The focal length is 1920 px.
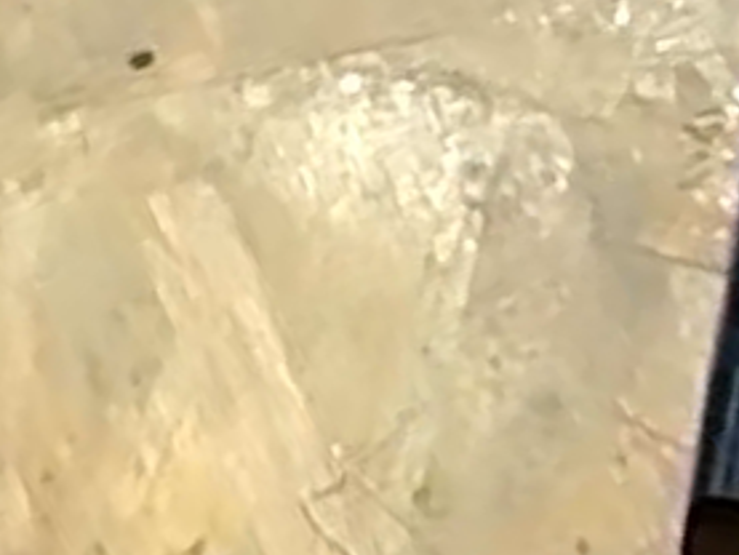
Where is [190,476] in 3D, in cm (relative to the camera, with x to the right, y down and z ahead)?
(-2.9, 3.3, 32.5)

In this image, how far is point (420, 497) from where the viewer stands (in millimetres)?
322

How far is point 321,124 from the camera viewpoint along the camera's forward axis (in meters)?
0.356

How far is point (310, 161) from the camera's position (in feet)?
1.155

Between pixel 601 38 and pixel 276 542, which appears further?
pixel 601 38

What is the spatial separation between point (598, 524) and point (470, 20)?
0.332 ft

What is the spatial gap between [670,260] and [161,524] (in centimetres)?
10.0

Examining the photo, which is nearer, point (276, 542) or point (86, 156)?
point (276, 542)

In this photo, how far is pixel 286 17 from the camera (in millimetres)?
367

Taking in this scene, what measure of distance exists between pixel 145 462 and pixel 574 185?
91 millimetres

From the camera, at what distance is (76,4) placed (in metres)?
0.368

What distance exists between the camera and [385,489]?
322 millimetres

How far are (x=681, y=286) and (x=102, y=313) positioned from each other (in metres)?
0.102

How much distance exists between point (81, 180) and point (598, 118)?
95mm

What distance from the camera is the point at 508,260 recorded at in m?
0.341

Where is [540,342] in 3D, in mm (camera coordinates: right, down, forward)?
(30, 11, 333)

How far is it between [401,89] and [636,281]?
0.188 ft

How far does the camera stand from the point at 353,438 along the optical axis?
32.5 cm

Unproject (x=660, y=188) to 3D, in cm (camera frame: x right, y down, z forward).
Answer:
(5.3, -1.6, 34.7)

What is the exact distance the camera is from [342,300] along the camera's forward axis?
33.7 centimetres
